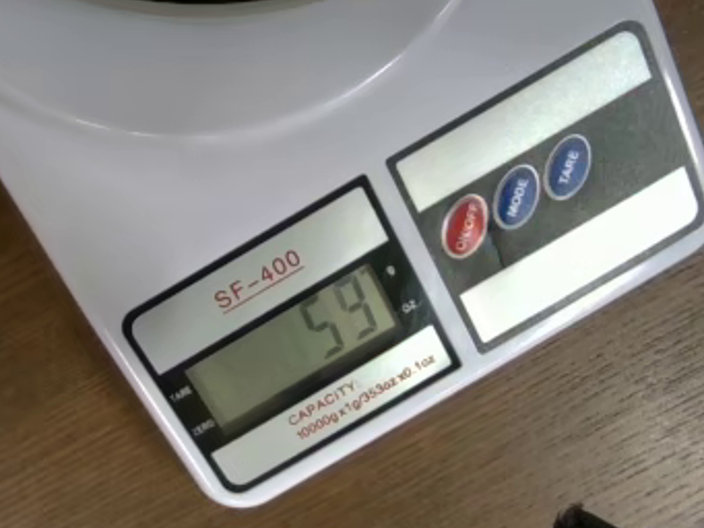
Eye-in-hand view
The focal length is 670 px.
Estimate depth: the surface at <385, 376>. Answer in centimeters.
17.2 cm.

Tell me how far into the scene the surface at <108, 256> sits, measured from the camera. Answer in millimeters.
149 mm.

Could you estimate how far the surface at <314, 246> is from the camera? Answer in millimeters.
162 mm.

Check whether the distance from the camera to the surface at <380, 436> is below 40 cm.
Yes.

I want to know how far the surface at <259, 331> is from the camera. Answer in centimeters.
16.1 cm.

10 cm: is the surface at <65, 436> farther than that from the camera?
Yes.

